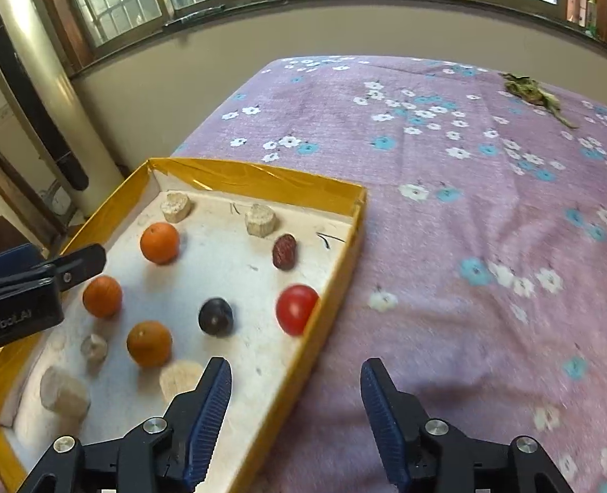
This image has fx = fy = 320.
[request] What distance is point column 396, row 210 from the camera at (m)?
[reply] 0.265 m.
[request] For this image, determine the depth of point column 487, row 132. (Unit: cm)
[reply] 33.3 cm.
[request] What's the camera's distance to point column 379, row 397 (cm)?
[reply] 8.9 cm.
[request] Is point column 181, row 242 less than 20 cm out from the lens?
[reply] No.
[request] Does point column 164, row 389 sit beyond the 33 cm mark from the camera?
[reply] No.
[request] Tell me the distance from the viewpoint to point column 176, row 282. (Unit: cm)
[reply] 24.1 cm.
